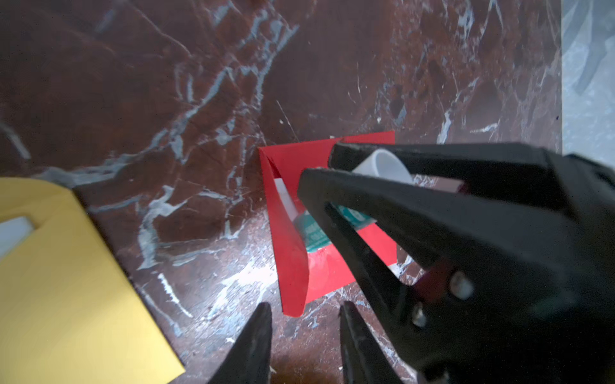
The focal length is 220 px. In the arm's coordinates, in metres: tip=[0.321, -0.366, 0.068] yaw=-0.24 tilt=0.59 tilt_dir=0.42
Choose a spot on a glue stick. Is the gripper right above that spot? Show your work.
Glue stick: pixel (385, 167)
Going straight down, the gripper lands at: (267, 262)
Gap right in the image ≈ 0.026 m
Gap up in the image ≈ 0.060 m
Image right, in the arm's axes = (cos(yaw), sin(yaw)) = (cos(-0.24), sin(-0.24)) = (0.971, -0.238)
Image up, in the arm's axes = (-sin(yaw), cos(yaw)) = (0.238, 0.971)
Move = gap right * image right + gap up * image up = 0.026 * (0.971, -0.238) + 0.060 * (0.238, 0.971) = (0.040, 0.052) m
Target = tip + move = (0.321, -0.366) + (0.040, 0.052) = (0.361, -0.314) m
Length of the move = sqrt(0.040^2 + 0.052^2) = 0.066 m
Lined up (within 0.02 m)? 0.066 >= 0.02, so no
